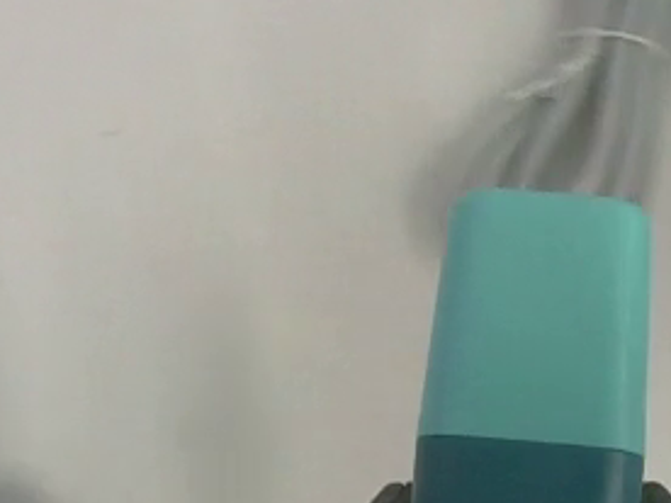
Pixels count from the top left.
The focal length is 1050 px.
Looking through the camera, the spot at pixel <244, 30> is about 311 millimeters away.
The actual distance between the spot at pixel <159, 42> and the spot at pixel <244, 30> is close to 23 millimeters.
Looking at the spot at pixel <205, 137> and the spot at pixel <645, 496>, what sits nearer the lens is the spot at pixel <645, 496>.
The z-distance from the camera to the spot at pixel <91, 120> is 292 millimeters.
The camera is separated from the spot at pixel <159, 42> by 304 millimeters.
